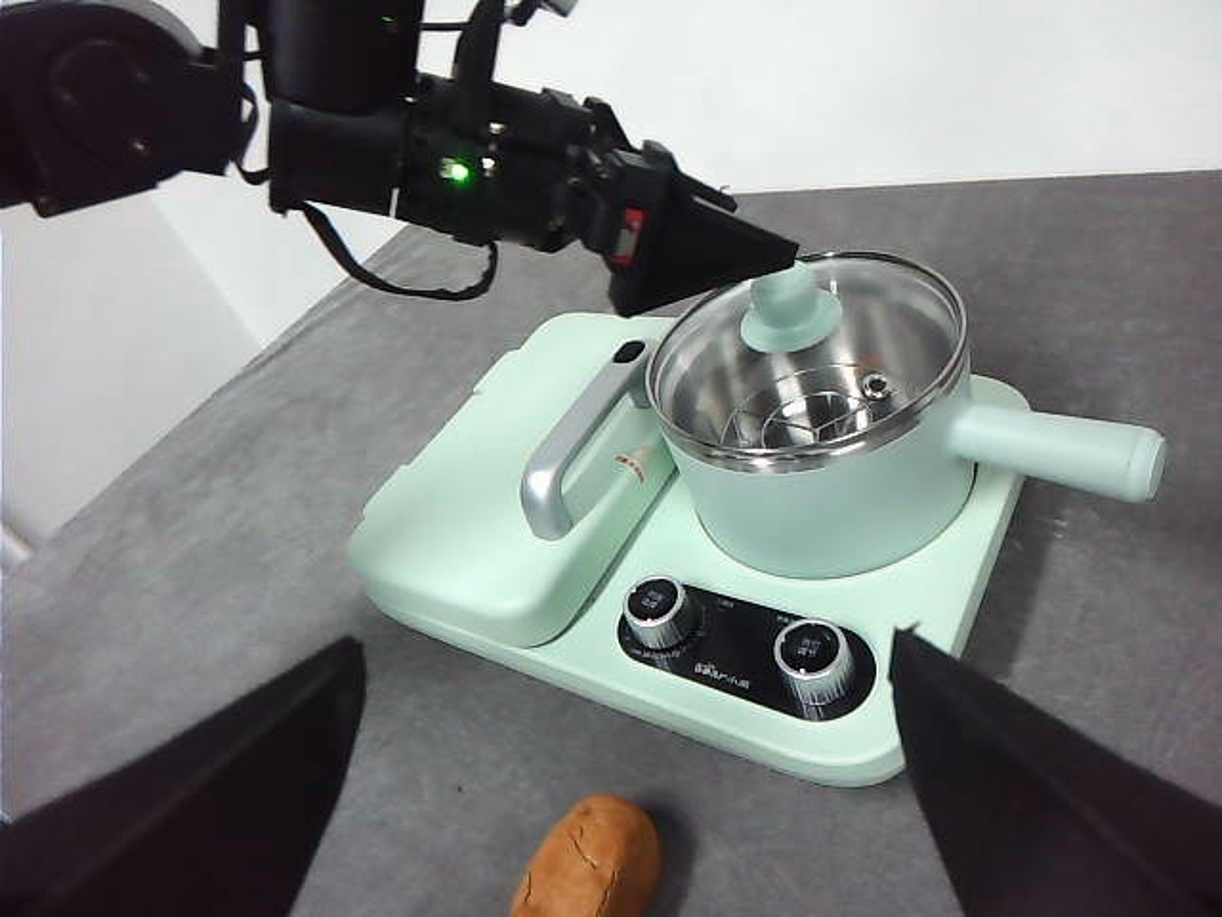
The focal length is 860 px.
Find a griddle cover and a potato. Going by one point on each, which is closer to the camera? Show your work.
Griddle cover: at (487, 526), depth ≈ 50.0 cm
Potato: at (589, 862), depth ≈ 37.9 cm
Depths: 37.9 < 50.0
Closer to the camera: potato
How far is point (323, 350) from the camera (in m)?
0.936
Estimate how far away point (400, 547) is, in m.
0.513
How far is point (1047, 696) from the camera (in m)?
0.414
